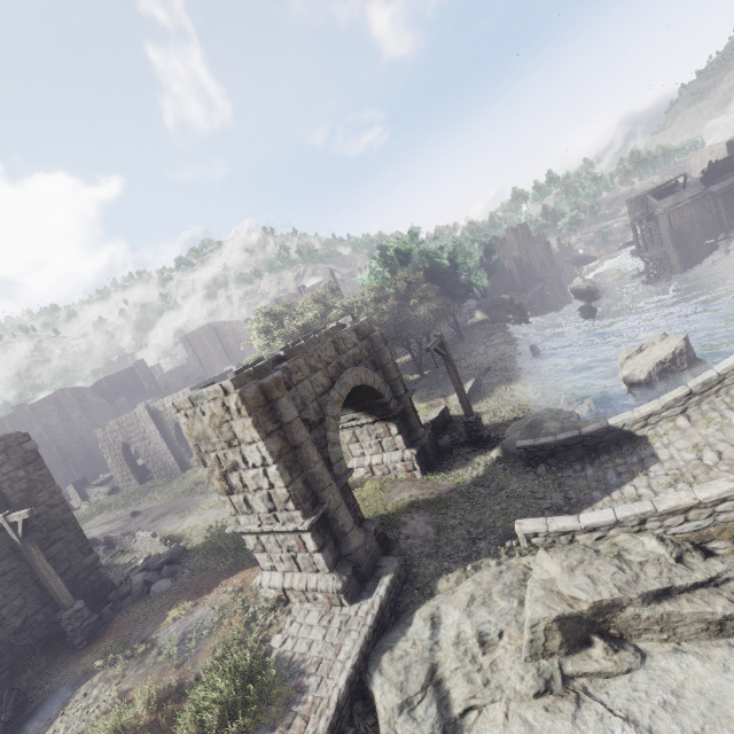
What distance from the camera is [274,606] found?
32.0 feet

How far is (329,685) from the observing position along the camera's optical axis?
23.4ft

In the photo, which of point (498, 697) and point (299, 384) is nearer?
point (498, 697)

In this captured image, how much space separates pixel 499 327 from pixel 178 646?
40.1m

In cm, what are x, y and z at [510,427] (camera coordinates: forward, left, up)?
(1472, -577, -241)

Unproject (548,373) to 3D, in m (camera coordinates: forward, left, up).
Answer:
(23.08, -11.43, -0.40)

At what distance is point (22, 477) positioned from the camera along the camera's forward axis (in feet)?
41.3

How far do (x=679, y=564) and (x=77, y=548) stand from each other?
17950 mm

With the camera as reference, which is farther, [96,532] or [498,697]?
[96,532]

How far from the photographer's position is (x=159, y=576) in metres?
13.6

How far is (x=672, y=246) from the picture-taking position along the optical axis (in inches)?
2087

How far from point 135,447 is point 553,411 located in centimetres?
3031

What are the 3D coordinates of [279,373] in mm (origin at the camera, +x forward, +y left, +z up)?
(8742, 2090, -150)

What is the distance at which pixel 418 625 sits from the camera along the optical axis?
7930 millimetres

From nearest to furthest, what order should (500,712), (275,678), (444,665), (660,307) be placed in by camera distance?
1. (500,712)
2. (444,665)
3. (275,678)
4. (660,307)

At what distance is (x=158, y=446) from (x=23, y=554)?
53.5ft

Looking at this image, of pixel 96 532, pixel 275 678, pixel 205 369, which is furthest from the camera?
pixel 205 369

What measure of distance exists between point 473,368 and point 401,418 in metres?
14.9

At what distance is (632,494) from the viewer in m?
8.72

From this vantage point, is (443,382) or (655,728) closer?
(655,728)

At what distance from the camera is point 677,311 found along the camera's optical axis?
2859cm

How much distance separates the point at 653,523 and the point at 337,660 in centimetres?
703

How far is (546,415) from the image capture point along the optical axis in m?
14.3
